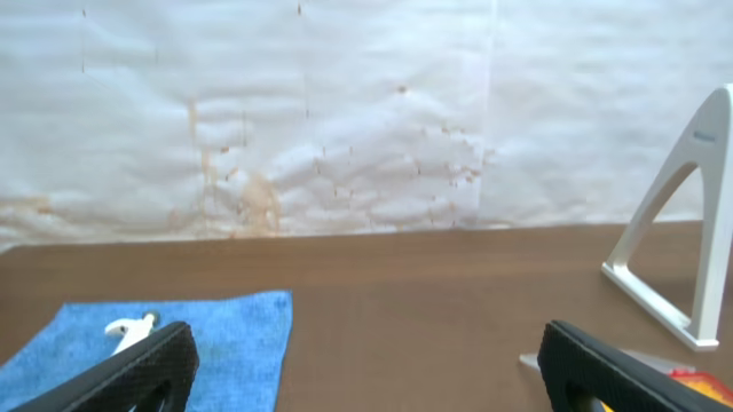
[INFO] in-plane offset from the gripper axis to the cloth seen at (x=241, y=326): Left by 158 mm, down by 252 mm.
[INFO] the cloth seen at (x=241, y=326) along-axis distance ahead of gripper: 252 mm.
